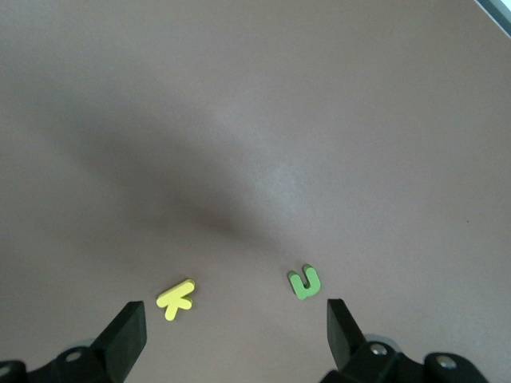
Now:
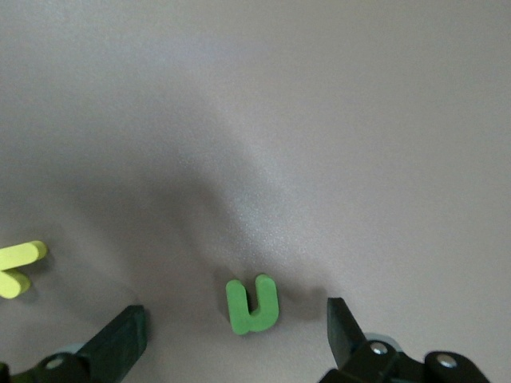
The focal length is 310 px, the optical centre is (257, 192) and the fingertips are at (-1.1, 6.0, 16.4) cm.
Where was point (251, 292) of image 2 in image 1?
[303, 276]
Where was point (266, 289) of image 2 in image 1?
[311, 273]
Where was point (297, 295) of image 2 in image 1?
[329, 272]
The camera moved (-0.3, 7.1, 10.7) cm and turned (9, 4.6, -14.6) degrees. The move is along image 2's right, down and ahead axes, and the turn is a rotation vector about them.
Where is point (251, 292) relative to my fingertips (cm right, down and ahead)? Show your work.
Match in image 1: (303, 276)
Lens distortion: small
Without the rotation = (303, 276) rotated by (-9, -4.6, 14.6) degrees = (250, 336)
Shift in y = 336 - 292 = 44 px
Pixels from centre = 336 - 192 = 144 px
Depth = (focal length · move down - pixels from centre · move ahead) / shift = (310 · 7.1 - 144 · 10.7) / 44 = (2201 - 1540.8) / 44 = 660.2 / 44 = 15.0 cm
Right of the camera = (x - centre x) · depth / focal length = (251 - 257) · 15.0 / 310 = -0.3 cm
Down from the camera = (y - centre y) · depth / focal length = (292 - 192) · 15.0 / 310 = 4.8 cm
Offset = (right, down, depth) - fingertips = (-0.3, 4.8, 15.0) - (-1.1, 6.0, 16.4) = (0.8, -1.2, -1.4) cm
Between the fingers? maybe
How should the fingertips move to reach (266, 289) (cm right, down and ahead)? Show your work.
Match in image 1: (311, 273)
Lens distortion: small
Without the rotation = (311, 273) rotated by (-9, -4.6, 14.6) degrees = (259, 335)
Shift in y = 335 - 289 = 46 px
Pixels from centre = 335 - 192 = 143 px
Depth = (focal length · move down - pixels from centre · move ahead) / shift = (310 · 7.1 - 143 · 10.7) / 46 = (2201 - 1530.1) / 46 = 670.9 / 46 = 14.6 cm
Right of the camera = (x - centre x) · depth / focal length = (266 - 257) · 14.6 / 310 = 0.4 cm
Down from the camera = (y - centre y) · depth / focal length = (289 - 192) · 14.6 / 310 = 4.6 cm
Offset = (right, down, depth) - fingertips = (0.4, 4.6, 14.6) - (-1.1, 6.0, 16.4) = (1.5, -1.4, -1.8) cm
Between the fingers? maybe
